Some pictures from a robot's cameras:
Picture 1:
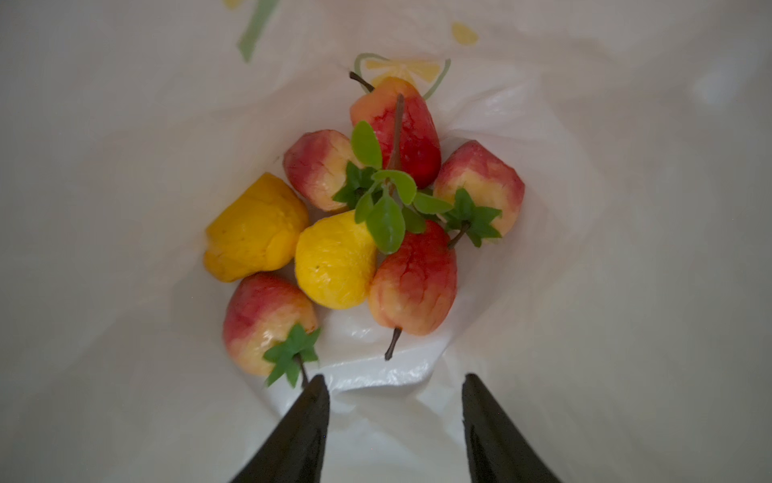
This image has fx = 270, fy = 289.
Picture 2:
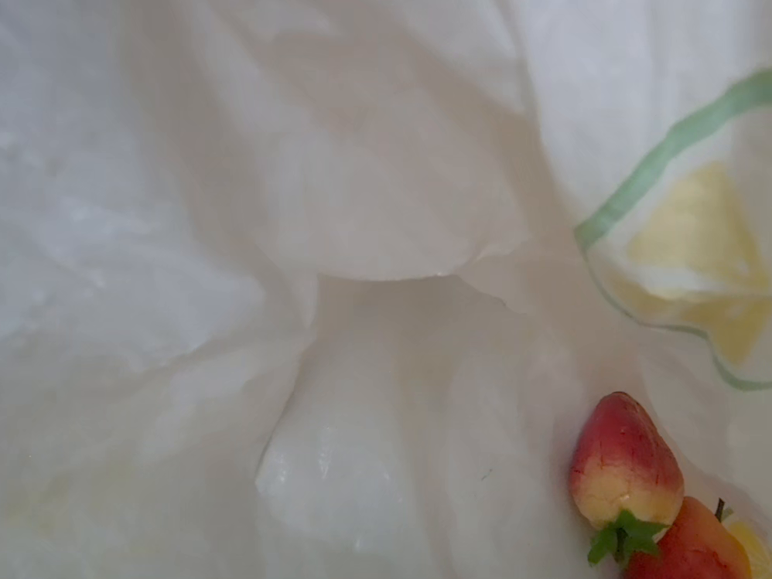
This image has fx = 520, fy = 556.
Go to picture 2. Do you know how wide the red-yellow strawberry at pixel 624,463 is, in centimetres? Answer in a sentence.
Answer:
The width of the red-yellow strawberry at pixel 624,463 is 6 centimetres.
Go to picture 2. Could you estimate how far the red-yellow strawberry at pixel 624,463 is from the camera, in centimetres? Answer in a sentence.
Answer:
Looking through the camera, the red-yellow strawberry at pixel 624,463 is about 26 centimetres away.
